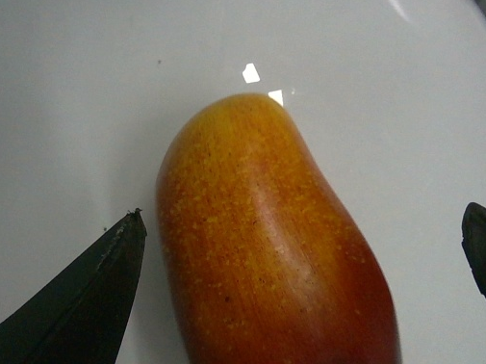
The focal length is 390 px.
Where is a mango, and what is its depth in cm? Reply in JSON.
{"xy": [275, 277], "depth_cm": 9.6}
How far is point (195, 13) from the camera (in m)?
0.194
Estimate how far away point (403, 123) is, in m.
0.200
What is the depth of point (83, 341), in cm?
7.3
